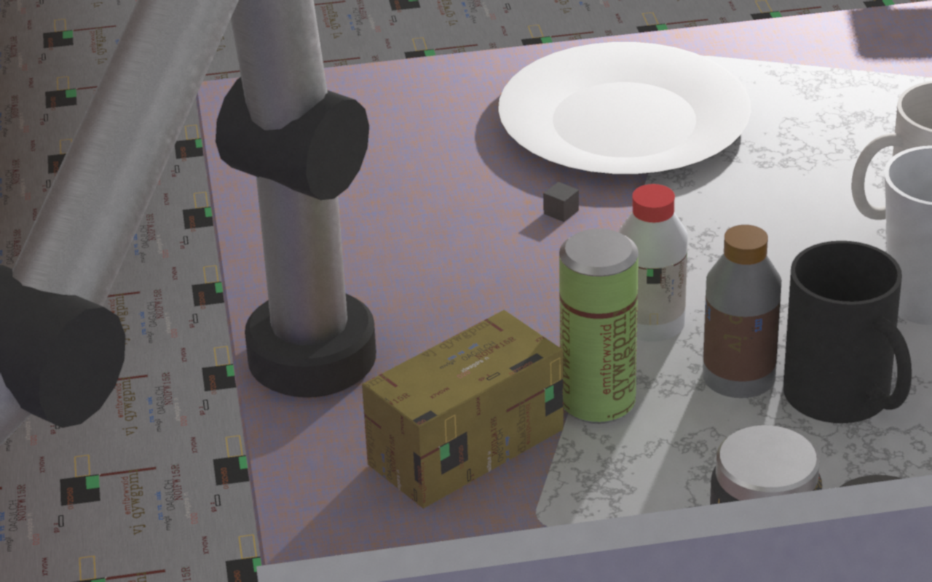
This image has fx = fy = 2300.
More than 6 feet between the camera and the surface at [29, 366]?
no
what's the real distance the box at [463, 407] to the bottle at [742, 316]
0.7 feet
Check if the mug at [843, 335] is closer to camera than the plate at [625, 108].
yes
